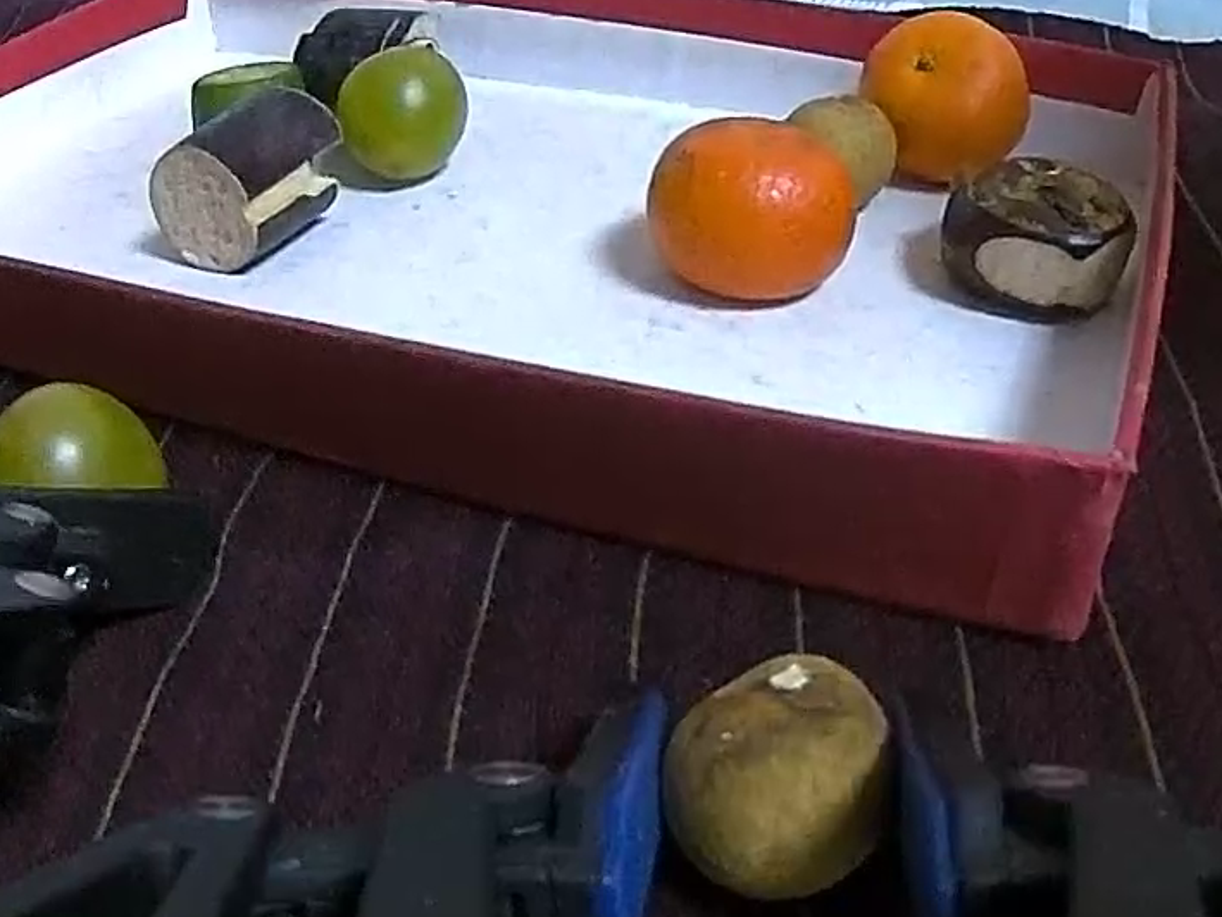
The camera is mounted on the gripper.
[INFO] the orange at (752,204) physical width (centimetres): 4.2
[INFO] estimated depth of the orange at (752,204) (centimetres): 25.1
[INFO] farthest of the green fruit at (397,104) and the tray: green fruit
